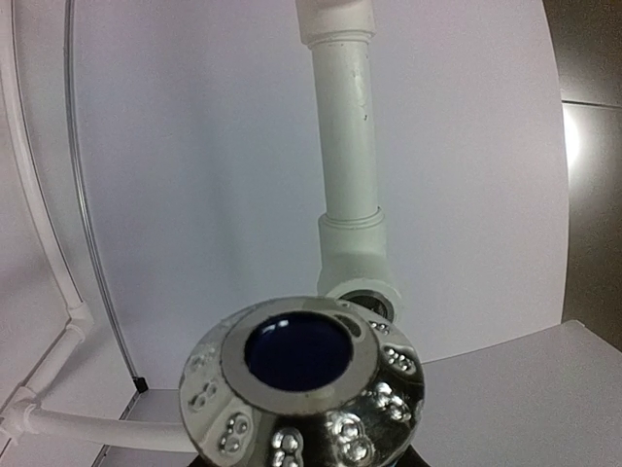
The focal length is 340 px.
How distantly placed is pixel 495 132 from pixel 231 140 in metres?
0.454

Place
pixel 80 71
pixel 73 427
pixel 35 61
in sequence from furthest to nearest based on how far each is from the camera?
pixel 80 71
pixel 35 61
pixel 73 427

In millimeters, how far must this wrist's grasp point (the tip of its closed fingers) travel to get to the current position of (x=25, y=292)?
417

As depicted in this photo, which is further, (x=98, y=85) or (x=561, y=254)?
(x=561, y=254)

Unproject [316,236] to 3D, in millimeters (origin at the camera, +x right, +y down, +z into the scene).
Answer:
(20, 4, 537)

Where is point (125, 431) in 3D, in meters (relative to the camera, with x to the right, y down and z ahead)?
(-0.150, 0.166, 0.222)

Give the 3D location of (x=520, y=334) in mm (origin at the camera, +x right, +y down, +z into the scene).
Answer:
(469, 216, 602)

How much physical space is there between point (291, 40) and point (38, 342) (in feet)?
1.863

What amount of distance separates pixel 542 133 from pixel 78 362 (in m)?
0.894

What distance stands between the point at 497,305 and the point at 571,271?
26.8 cm

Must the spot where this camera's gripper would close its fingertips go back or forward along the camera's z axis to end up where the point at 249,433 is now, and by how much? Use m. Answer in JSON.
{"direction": "back", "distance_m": 0.035}

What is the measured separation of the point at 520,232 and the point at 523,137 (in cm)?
18.0

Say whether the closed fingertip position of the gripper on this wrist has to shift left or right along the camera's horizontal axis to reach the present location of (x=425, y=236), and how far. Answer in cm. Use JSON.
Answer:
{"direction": "right", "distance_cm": 20.4}

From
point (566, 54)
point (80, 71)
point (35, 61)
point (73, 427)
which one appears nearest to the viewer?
point (73, 427)

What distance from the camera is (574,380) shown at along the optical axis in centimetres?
42.6

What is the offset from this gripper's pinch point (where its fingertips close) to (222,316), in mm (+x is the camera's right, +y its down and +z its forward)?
(-144, 91, 464)

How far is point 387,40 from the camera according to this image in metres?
0.474

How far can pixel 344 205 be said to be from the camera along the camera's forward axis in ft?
0.494

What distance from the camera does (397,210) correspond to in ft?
1.750

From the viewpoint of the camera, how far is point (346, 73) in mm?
130

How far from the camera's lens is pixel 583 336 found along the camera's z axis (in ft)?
1.735

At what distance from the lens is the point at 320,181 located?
519 mm

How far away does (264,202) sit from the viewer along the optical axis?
52.2cm

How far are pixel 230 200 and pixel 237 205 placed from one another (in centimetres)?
1.3

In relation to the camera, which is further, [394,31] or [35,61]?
[394,31]

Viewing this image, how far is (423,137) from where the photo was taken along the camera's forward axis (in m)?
0.511

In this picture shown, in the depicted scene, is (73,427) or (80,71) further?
(80,71)
